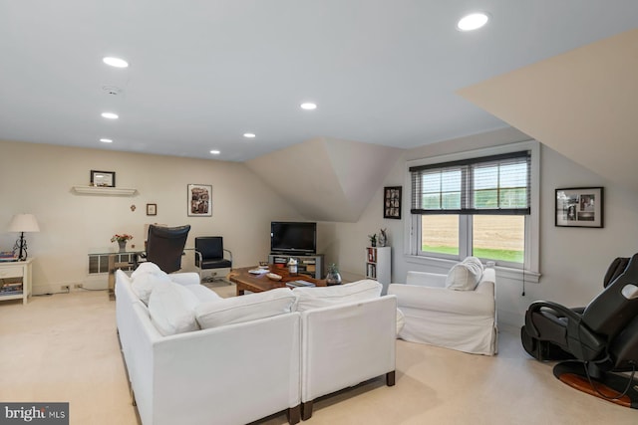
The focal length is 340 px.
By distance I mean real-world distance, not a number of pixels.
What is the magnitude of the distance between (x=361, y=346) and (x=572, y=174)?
2.96 metres

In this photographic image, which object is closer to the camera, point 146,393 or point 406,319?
point 146,393

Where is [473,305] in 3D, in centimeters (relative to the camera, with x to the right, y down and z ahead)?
(147, 89, 326)

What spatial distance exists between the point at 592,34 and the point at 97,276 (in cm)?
685

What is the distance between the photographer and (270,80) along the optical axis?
107 inches

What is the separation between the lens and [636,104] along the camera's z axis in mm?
2338

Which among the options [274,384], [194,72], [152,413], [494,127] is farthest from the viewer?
[494,127]

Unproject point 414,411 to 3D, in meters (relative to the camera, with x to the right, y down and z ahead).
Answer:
(0.65, 1.35, 2.31)

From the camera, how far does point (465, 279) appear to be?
3359mm

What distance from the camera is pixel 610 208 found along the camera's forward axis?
11.0ft

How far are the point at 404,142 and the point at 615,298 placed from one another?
3241mm

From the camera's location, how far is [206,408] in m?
1.85

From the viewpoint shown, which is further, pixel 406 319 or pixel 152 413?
pixel 406 319

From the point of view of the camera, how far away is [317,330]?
2242mm

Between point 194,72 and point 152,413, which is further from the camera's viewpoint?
point 194,72

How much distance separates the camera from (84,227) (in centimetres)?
563

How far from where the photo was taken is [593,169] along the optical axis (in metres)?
3.10

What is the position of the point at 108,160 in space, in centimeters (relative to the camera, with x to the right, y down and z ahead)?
(-359, -88, 579)

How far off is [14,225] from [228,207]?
3.27 metres

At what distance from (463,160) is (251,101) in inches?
117

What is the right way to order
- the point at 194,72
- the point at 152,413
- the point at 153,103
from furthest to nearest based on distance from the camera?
the point at 153,103 > the point at 194,72 > the point at 152,413

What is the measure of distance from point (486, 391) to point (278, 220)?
563cm

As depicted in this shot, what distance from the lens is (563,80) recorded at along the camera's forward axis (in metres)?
2.43
